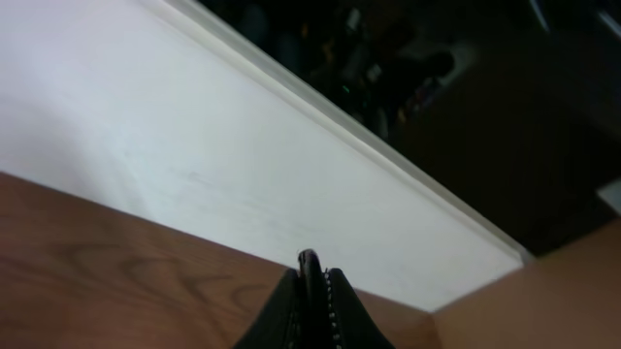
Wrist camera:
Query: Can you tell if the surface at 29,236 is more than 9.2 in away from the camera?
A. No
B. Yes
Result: B
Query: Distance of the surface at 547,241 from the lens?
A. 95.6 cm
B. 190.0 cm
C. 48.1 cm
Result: A
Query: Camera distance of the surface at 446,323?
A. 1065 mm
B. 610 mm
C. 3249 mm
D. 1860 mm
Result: A
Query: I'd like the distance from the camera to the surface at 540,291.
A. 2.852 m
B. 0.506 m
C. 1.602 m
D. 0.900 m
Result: D
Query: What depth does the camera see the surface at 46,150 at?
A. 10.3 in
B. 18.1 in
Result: B
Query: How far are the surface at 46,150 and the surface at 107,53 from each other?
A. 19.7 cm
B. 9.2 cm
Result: A
